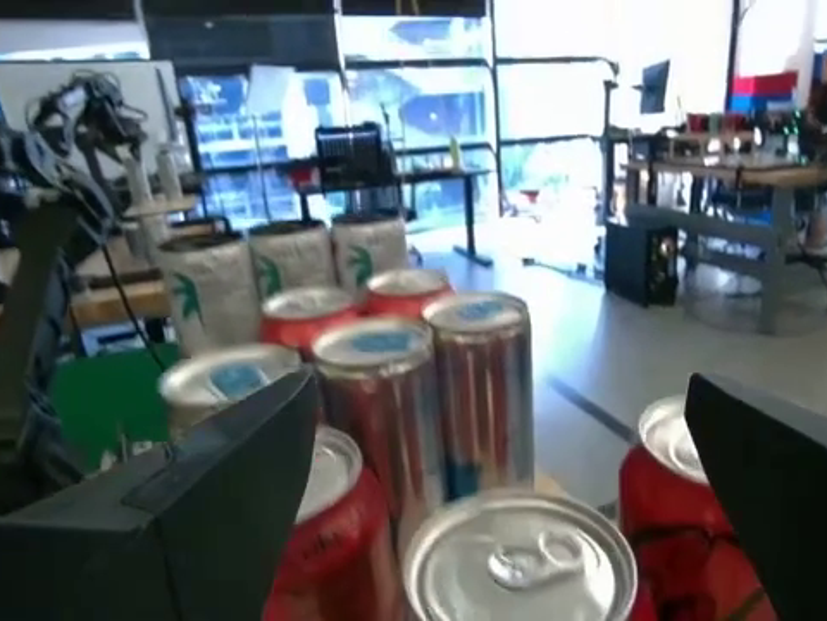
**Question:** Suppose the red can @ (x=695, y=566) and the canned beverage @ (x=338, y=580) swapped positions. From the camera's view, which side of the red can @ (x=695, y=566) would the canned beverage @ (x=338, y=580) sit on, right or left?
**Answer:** Right

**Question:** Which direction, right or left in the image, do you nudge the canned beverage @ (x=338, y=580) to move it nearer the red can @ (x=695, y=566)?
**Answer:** Right

